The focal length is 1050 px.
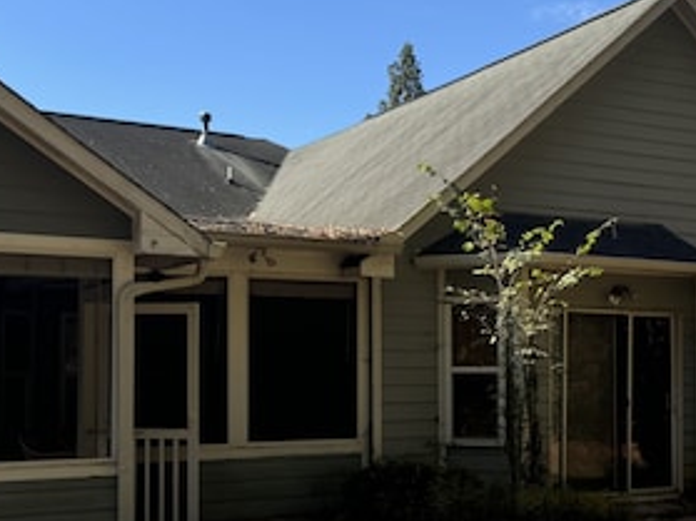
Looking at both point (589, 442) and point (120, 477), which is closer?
point (120, 477)

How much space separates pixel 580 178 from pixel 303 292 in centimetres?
392

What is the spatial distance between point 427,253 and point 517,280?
126 centimetres

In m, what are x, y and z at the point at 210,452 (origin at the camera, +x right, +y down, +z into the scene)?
(-1.38, 1.96, 10.77)

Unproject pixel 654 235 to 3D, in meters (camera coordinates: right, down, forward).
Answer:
(3.79, -0.31, 12.81)

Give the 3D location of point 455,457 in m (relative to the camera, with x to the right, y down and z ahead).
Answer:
(1.21, 2.23, 11.72)

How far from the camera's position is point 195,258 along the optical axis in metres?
9.70

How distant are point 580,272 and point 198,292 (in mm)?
3922

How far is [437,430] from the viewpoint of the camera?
1175cm

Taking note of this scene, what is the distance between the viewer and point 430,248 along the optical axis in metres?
11.8

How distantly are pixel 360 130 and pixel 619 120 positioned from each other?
6.76 metres

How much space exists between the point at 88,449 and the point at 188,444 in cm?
107

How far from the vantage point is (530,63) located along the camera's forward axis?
1483 cm

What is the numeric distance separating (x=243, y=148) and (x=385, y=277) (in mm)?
11828

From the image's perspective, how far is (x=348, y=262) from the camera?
11416 millimetres

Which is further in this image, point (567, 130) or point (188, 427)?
point (567, 130)

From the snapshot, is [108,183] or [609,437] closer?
[108,183]

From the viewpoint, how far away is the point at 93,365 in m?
9.69

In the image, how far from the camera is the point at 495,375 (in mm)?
11838

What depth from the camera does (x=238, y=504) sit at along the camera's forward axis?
1083 centimetres

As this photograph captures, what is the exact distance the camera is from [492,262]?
11.0m
